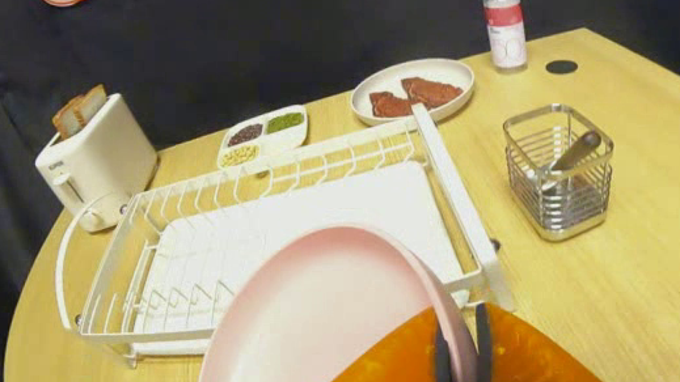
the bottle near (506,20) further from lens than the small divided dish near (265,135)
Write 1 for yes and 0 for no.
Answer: 0
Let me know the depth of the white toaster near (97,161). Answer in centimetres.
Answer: about 55.0cm
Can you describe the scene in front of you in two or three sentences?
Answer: A light wooden table holds a white dish rack, with a toaster, a small divided dish and a plate of dark red, meat-like pieces behind it. To the right are a metal wire basket with a utensil in it and a bottle near the back edge. In the foreground, my orange gripper is at a pale pink plate, and a dark backdrop hangs behind the table.
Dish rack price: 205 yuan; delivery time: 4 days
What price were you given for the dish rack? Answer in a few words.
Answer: 205 yuan
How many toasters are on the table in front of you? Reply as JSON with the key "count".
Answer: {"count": 1}
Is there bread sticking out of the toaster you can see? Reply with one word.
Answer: Yes
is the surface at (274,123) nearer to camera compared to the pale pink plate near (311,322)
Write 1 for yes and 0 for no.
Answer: 0
